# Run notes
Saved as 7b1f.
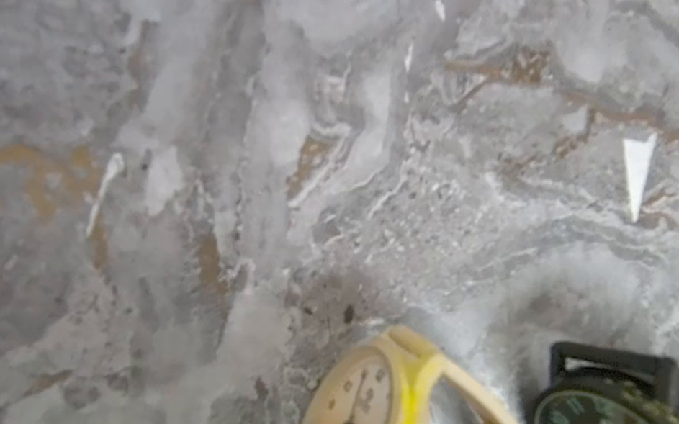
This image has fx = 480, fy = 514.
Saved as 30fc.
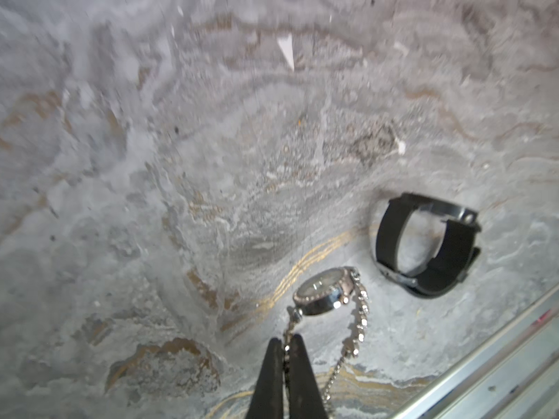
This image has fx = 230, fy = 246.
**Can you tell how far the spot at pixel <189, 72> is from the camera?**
0.131 m

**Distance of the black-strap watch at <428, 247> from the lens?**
0.154 m

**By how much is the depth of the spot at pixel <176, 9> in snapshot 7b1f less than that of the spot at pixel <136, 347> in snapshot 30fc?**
0.023 m

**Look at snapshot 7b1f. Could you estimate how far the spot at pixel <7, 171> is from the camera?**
0.086 m

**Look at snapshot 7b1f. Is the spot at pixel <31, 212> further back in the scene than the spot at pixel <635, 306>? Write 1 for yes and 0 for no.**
0

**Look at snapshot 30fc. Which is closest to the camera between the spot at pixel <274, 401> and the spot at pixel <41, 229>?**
The spot at pixel <274, 401>

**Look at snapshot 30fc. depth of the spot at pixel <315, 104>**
0.145 m

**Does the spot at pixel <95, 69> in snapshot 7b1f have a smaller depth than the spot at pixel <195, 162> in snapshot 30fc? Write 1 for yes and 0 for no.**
1

